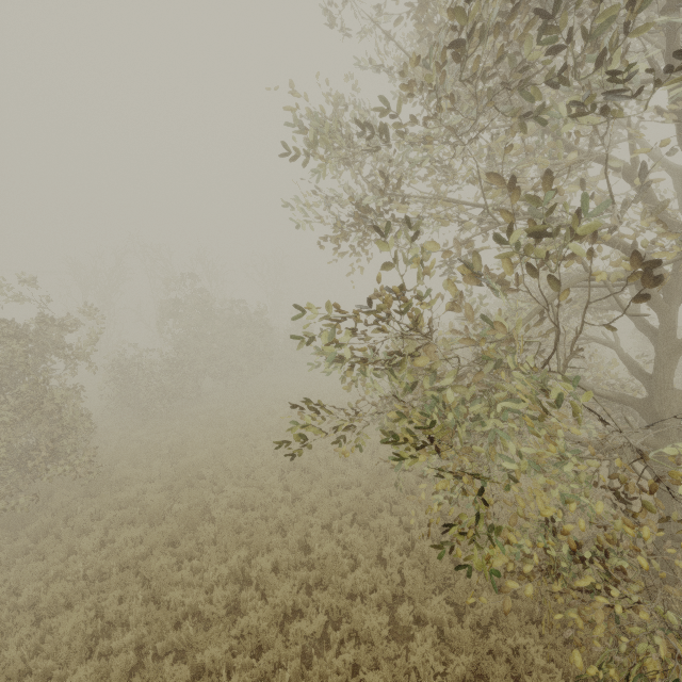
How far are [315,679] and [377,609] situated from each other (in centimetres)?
214

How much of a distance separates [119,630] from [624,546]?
9278mm

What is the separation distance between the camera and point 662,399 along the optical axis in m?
6.98

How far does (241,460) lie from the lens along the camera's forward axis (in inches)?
533

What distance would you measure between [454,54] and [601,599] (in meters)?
6.09

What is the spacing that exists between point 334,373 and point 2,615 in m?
20.4

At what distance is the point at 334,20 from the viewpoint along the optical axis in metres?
6.23

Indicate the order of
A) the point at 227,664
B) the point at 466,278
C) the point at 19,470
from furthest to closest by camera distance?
the point at 19,470 → the point at 227,664 → the point at 466,278

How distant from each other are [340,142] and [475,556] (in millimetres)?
5258

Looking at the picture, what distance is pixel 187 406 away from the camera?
2022 cm

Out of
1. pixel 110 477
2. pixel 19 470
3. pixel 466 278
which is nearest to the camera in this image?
pixel 466 278

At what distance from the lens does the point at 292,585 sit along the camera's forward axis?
7.93 m

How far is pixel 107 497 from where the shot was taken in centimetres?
1099

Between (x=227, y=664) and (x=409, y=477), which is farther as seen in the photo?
(x=409, y=477)

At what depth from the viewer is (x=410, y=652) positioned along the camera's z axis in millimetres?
6270

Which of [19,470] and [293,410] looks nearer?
[19,470]

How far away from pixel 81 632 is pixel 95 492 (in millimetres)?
6375

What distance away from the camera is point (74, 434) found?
444 inches

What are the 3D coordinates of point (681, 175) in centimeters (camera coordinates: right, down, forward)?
(641, -312, 642)

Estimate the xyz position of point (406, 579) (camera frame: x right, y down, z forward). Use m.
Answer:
(1.43, 5.18, 7.42)

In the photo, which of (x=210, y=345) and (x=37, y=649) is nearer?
(x=37, y=649)

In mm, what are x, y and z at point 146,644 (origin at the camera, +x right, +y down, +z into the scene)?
(-3832, 5973, 6719)

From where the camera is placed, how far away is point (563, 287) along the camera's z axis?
17.8ft
